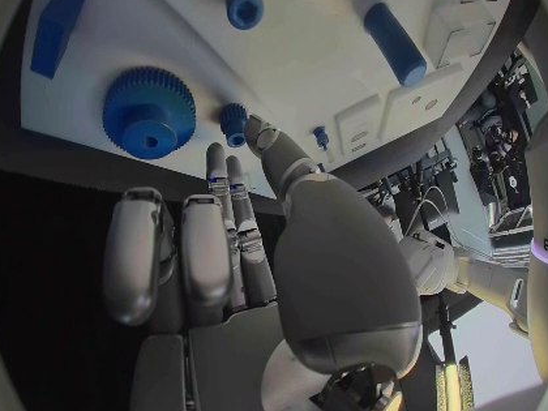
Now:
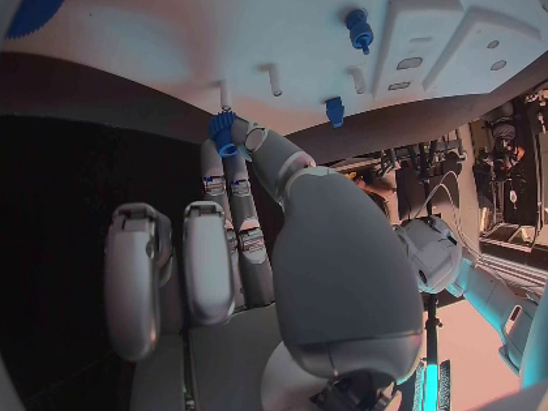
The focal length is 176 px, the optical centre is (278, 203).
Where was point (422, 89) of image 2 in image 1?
[379, 140]
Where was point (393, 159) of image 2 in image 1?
[389, 186]
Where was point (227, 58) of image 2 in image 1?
[251, 162]
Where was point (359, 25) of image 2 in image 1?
[320, 134]
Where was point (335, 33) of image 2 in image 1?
[309, 137]
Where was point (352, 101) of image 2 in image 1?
[331, 162]
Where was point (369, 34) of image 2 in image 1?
[326, 138]
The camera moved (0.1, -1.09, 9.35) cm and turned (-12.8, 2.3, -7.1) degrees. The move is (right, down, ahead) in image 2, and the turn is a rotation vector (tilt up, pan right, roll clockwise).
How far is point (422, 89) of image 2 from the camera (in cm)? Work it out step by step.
Match in image 1: (379, 140)
Lens distortion: too large to triangulate
Depth by eye ~ 15.3 cm
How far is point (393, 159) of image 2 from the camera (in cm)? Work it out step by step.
Match in image 1: (389, 186)
Lens distortion: too large to triangulate
Depth by eye ~ 108.7 cm
